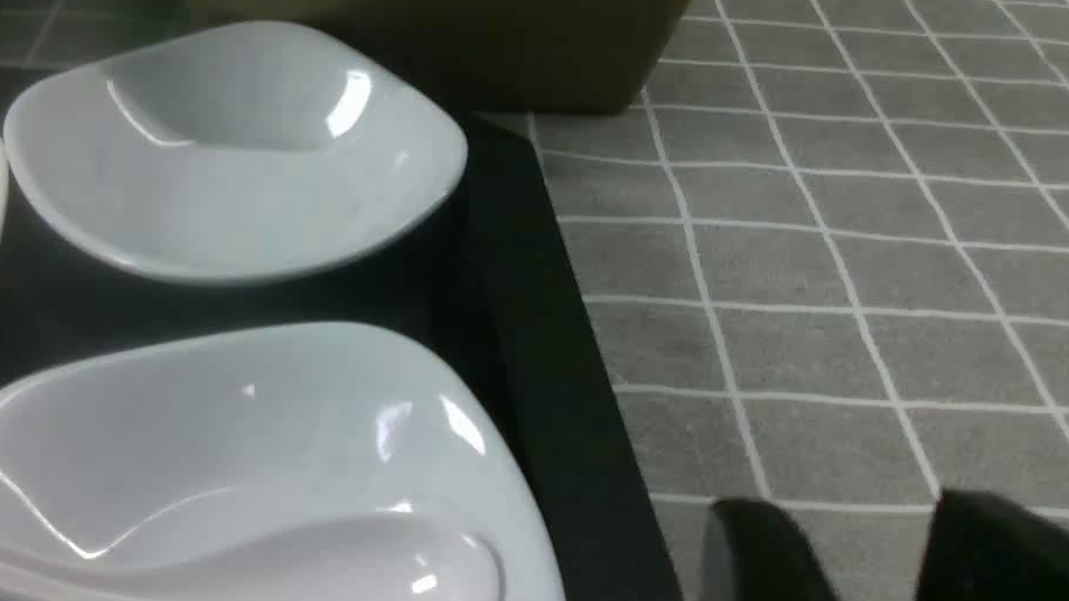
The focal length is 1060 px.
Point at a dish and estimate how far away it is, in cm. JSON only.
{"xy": [230, 154], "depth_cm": 35.7}
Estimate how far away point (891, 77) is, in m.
0.45
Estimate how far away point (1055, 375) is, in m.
0.32
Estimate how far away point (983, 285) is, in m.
0.35
